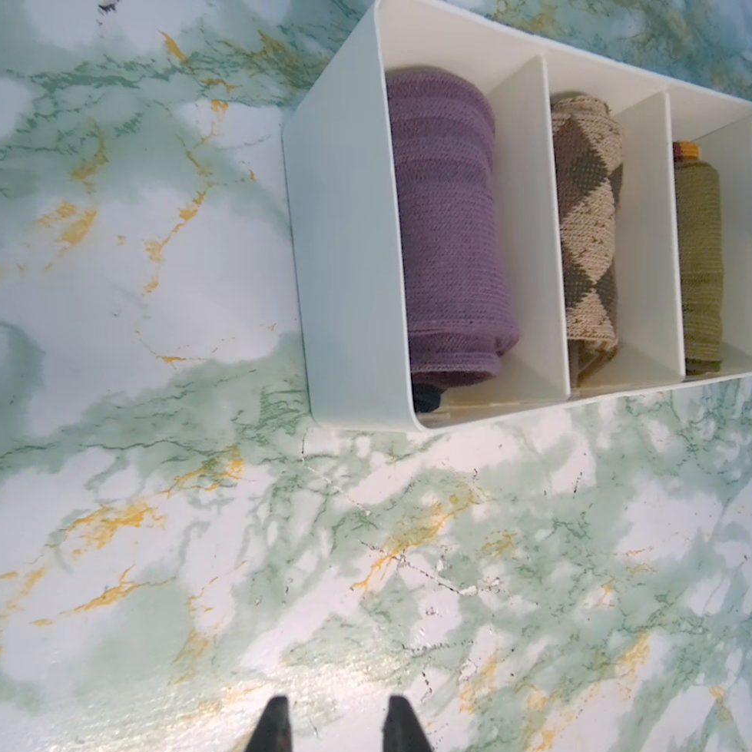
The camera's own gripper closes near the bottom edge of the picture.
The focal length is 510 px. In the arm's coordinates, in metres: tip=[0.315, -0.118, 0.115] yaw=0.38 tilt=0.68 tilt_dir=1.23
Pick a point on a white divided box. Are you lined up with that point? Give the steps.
White divided box: pixel (520, 68)
Going straight down, the gripper lands at: (187, 586)
Error right in the picture ≈ 0.103 m
Error up in the picture ≈ 0.174 m
Picture right, in the arm's axes = (cos(yaw), sin(yaw)) = (cos(0.38), sin(0.38)) = (0.929, 0.371)
Picture up, in the arm's axes = (-sin(yaw), cos(yaw)) = (-0.371, 0.929)
Move = error right × picture right + error up × picture up = 0.103 × (0.929, 0.371) + 0.174 × (-0.371, 0.929) = (0.031, 0.200) m
Goal = tip + move = (0.315, -0.118) + (0.031, 0.200) = (0.346, 0.082) m
Distance to move = √(0.031² + 0.200²) = 0.202 m
Lined up (within 0.02 m)? 0.202 ≥ 0.02, so no
